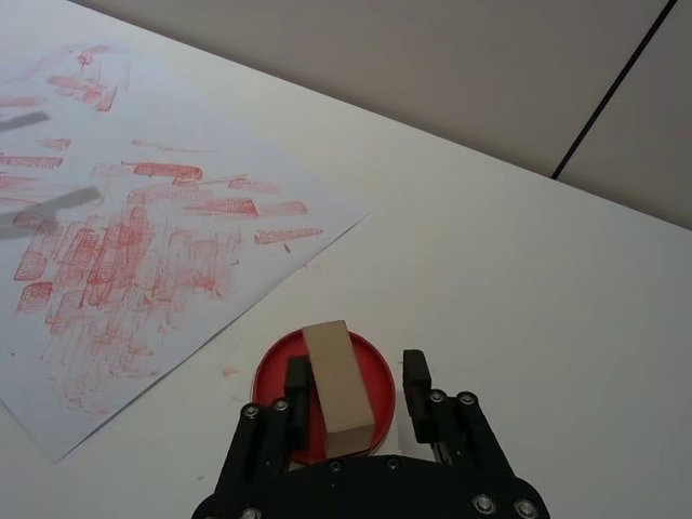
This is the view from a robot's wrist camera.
From the lens, pixel <106, 45> is about 36.3 cm away.
From the viewpoint of this photo, the stamp at <335, 380> is 16.4 cm away.
Pixel <177, 239> lies at roughly 25.0 cm from the camera.
